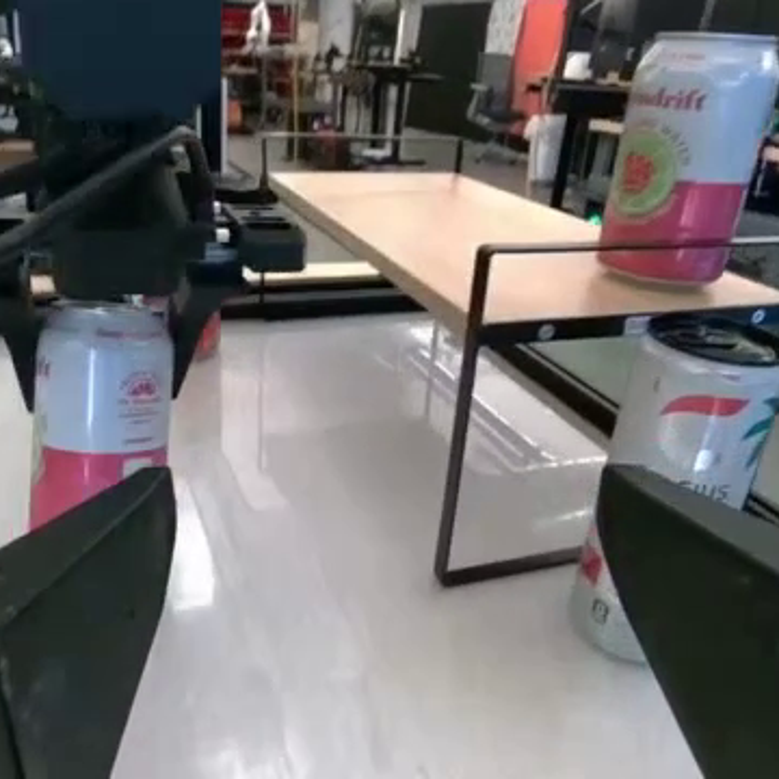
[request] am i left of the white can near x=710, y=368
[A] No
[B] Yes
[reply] B
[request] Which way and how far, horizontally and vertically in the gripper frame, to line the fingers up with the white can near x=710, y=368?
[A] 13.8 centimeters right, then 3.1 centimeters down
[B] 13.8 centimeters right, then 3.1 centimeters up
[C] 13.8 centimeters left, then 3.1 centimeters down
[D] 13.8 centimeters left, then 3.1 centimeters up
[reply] A
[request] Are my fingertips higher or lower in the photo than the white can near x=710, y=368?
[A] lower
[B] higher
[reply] A
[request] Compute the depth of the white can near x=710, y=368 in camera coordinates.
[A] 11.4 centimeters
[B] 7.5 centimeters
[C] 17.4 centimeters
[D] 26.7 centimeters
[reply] D
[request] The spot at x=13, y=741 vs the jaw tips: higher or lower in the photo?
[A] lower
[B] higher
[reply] A
